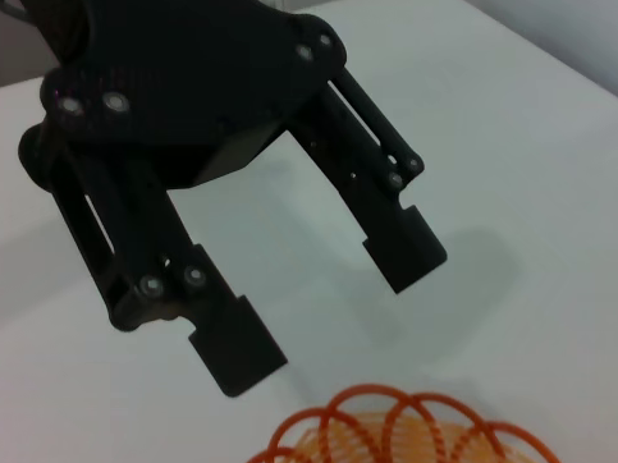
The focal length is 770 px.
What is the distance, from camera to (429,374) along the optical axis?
346mm

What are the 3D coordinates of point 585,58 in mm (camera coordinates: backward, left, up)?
(-562, -200, 126)

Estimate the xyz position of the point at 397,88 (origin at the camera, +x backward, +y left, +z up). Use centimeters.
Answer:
(-53.6, -6.1, 9.8)

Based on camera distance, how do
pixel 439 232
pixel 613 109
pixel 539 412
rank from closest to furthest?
pixel 539 412
pixel 439 232
pixel 613 109

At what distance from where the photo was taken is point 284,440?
0.286m

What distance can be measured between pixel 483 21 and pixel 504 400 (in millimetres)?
365

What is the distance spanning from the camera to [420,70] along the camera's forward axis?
55.3cm

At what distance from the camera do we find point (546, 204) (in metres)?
0.433

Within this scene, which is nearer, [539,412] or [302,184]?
[539,412]

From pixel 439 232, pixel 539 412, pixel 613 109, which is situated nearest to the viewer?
pixel 539 412

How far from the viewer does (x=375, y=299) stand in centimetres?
38.4

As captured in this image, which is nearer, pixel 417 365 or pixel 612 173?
pixel 417 365

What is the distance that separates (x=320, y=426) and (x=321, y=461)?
13 millimetres

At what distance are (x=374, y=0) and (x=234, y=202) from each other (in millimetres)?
276

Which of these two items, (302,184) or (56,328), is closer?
(56,328)

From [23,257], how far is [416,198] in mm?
217

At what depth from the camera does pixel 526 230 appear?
1.367 feet

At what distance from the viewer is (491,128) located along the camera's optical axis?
0.493 m

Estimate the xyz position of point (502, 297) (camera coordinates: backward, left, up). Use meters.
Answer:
(-0.380, -0.096, -0.033)

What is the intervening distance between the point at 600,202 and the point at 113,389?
10.93 inches

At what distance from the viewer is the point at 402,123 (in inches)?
19.82

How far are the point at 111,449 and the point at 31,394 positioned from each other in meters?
0.052

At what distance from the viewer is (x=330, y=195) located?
0.450 meters
